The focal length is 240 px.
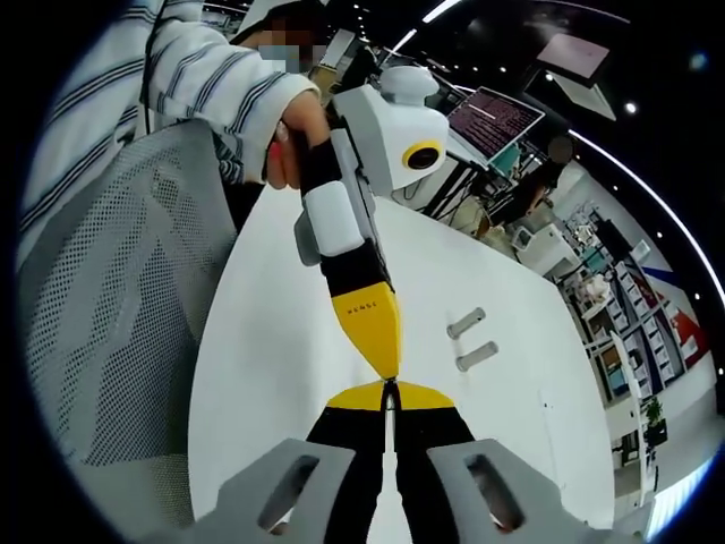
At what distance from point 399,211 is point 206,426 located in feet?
1.67

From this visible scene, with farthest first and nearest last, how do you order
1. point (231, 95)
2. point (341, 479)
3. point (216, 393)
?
point (216, 393) → point (231, 95) → point (341, 479)

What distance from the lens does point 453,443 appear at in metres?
0.06

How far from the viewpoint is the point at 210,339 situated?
0.618 feet

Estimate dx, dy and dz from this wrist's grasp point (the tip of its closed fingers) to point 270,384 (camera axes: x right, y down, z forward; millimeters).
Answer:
(-106, 40, 69)

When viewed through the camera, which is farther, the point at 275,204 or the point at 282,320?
the point at 275,204

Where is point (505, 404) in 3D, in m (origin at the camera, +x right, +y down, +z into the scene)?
(0.210, 0.209, 0.316)

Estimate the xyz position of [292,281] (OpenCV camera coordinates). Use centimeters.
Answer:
(-10.4, 0.6, 28.0)

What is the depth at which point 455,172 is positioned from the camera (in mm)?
748

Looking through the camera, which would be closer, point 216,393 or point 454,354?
point 216,393

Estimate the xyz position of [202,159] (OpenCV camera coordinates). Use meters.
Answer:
(-0.188, -0.126, 0.182)

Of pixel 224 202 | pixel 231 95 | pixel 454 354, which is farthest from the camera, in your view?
pixel 454 354

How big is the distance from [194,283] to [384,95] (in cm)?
25.5

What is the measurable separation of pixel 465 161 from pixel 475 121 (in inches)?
9.03

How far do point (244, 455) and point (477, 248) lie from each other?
2.151 ft

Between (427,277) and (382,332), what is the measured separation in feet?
1.06

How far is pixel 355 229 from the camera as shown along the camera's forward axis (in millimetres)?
101

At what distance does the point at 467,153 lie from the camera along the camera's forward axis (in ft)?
1.79

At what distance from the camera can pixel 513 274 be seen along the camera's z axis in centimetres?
65.2

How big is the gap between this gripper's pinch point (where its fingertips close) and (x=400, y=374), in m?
0.16

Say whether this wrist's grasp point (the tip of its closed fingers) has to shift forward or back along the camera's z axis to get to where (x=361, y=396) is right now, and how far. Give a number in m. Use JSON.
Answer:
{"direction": "back", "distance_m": 0.032}

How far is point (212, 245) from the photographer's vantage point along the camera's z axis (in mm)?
236

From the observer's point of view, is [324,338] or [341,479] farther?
[324,338]

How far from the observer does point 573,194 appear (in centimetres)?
396.3

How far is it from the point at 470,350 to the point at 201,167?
0.45 metres

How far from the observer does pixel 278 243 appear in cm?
30.4

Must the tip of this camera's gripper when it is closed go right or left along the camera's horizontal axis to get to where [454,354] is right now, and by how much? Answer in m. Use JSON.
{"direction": "right", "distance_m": 0.110}
